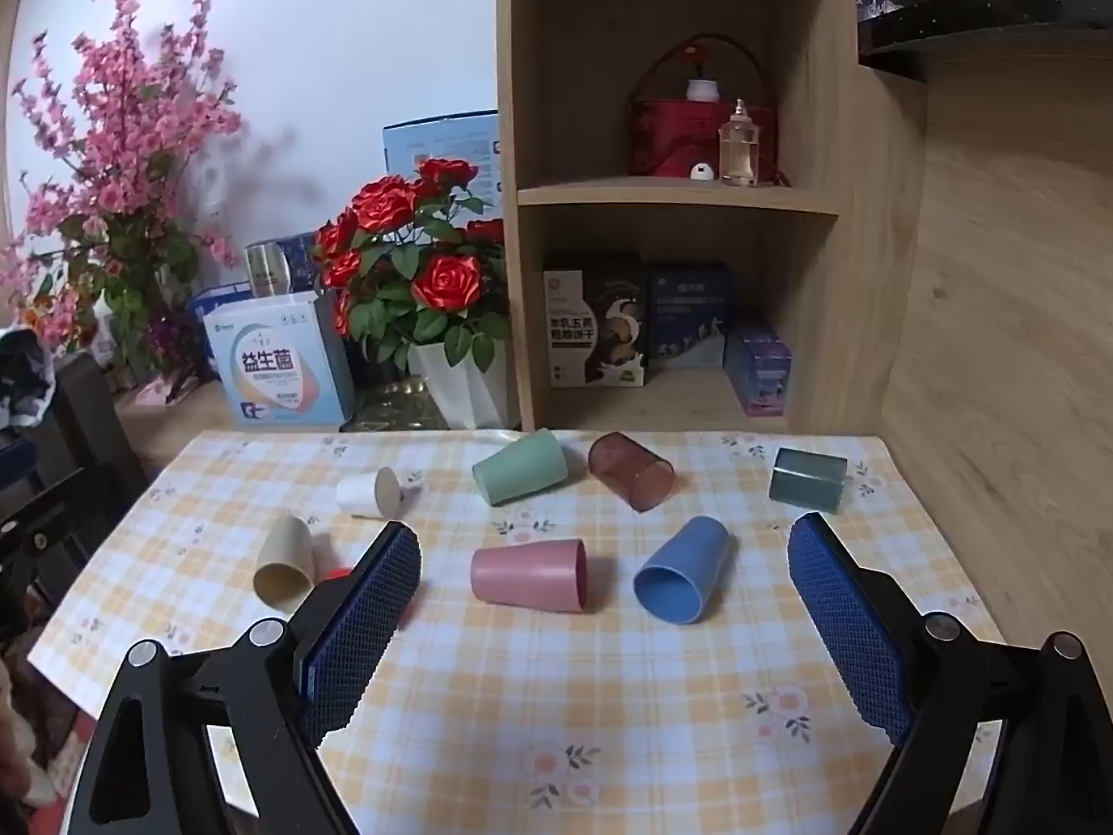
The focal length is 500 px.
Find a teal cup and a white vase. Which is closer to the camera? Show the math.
Teal cup: at (533, 463), depth: about 59.0 cm
White vase: at (470, 396), depth: about 69.7 cm
Comparison: 59.0 < 69.7
Closer to the camera: teal cup
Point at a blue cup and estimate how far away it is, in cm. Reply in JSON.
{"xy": [686, 553], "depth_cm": 43.9}
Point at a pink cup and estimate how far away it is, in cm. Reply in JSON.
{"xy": [542, 575], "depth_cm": 42.9}
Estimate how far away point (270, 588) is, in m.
0.423
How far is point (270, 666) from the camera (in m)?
0.060
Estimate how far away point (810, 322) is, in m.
0.688
